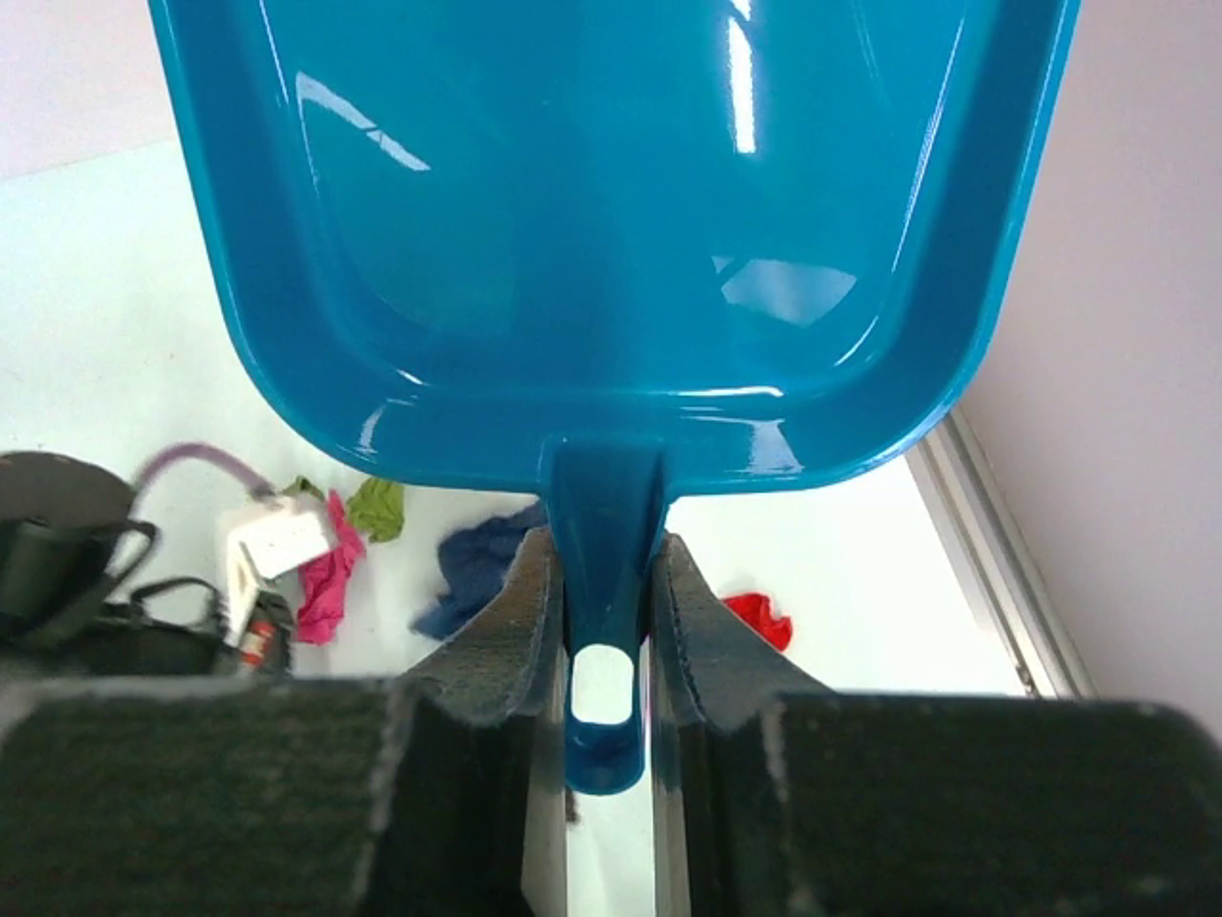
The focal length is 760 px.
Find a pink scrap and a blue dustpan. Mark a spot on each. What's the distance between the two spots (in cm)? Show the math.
Pink scrap: at (329, 574), depth ≈ 49.4 cm
Blue dustpan: at (611, 211), depth ≈ 12.5 cm
Offset in the image plane ≈ 22.0 cm
Depth offset = 49.4 - 12.5 = 36.9 cm
Total distance = √(offset in the image plane² + depth offset²) = √(22.0² + 36.9²) = 43.0 cm
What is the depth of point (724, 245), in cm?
12.7
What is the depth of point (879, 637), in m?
0.480
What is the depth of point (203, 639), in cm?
36.5
